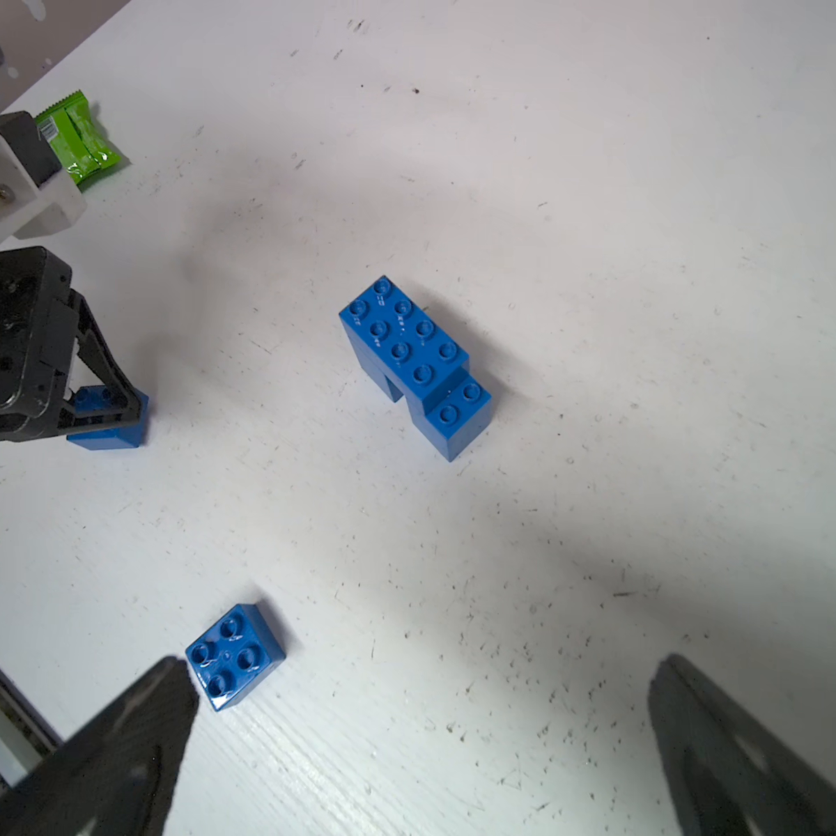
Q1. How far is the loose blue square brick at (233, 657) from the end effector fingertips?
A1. 163 millimeters.

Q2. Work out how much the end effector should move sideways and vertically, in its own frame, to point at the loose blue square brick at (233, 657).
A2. 90 millimeters to the left, then 106 millimeters down.

